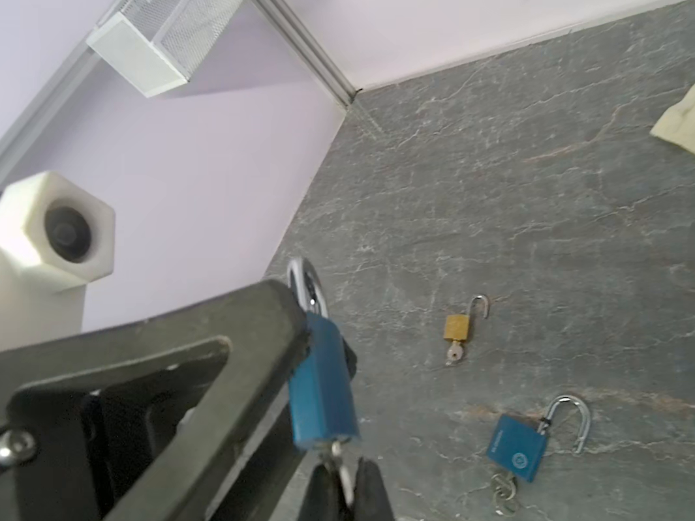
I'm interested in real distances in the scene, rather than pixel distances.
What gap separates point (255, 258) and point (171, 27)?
0.371 m

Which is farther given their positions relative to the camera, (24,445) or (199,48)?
(199,48)

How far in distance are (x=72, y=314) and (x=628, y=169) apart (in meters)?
0.461

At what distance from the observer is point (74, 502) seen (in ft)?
0.307

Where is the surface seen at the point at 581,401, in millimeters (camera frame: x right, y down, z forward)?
(180, 101, 347)

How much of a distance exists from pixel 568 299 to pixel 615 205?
0.097m

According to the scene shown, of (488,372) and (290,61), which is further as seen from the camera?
(290,61)

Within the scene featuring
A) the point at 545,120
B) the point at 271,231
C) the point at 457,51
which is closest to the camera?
the point at 545,120

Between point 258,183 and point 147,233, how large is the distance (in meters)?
0.208

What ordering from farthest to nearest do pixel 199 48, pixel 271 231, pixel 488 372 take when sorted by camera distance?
pixel 271 231 > pixel 199 48 > pixel 488 372

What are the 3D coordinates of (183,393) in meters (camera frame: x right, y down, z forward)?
(-0.048, 0.036, 0.129)

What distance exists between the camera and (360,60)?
816 mm

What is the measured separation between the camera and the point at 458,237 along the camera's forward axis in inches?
20.19

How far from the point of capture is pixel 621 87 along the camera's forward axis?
46.7cm

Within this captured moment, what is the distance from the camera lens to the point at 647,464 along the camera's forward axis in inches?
12.16

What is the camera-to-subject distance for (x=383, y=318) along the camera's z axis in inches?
20.74

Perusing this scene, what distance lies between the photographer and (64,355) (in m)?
0.098

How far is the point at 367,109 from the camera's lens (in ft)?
2.633

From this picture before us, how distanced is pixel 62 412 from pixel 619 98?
0.541 meters

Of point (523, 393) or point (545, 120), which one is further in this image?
point (545, 120)

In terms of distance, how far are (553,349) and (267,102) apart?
626 mm

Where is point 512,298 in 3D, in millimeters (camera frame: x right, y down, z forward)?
(161, 33, 433)

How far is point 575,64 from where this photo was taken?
525 mm
